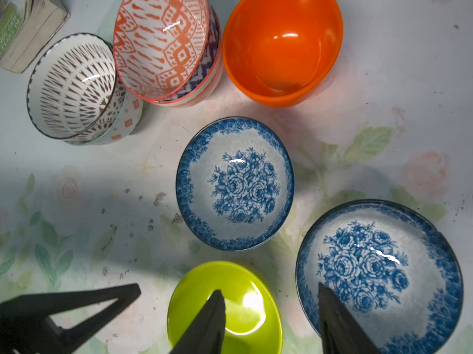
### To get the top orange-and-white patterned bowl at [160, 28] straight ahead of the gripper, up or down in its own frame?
up

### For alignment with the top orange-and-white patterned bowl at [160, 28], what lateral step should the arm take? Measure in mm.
left 123 mm

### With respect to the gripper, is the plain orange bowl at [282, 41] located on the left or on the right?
right

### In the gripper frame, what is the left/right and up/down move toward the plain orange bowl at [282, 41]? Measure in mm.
right 16 mm; up 122 mm

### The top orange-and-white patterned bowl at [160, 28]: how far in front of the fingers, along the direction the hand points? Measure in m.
0.213 m

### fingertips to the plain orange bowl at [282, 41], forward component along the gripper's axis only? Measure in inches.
8.2 in

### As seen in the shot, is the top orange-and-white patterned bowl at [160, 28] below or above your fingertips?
above

